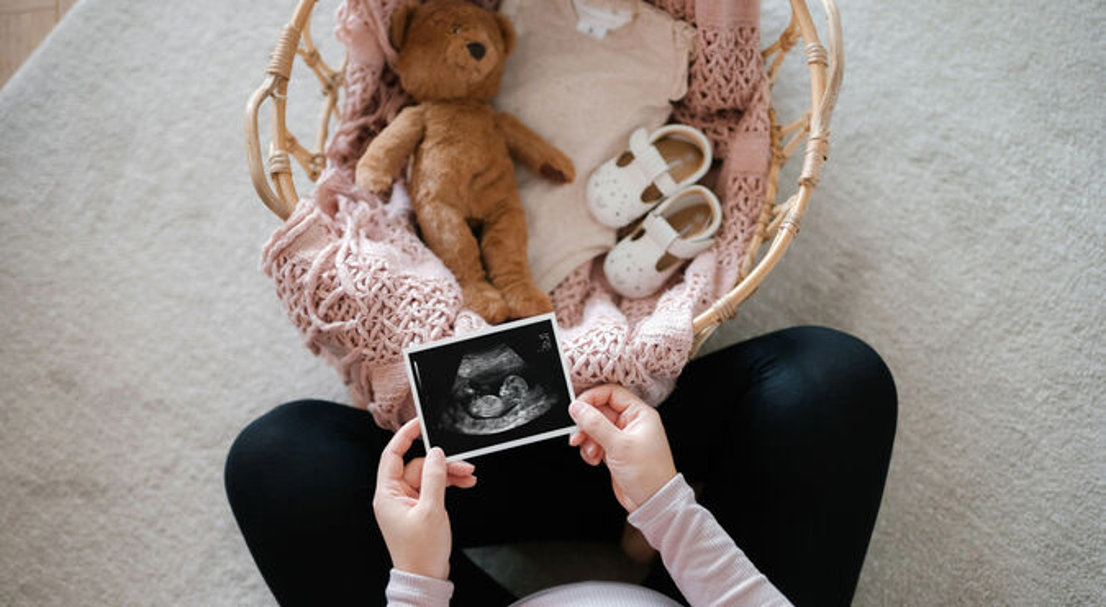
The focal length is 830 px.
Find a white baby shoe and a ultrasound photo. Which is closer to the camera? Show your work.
White baby shoe: pixel (648, 173), depth ≈ 68.4 cm
Ultrasound photo: pixel (492, 387), depth ≈ 53.9 cm
Depths: 53.9 < 68.4
Closer to the camera: ultrasound photo
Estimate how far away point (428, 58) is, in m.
0.633
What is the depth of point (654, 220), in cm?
67.7
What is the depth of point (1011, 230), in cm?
78.5
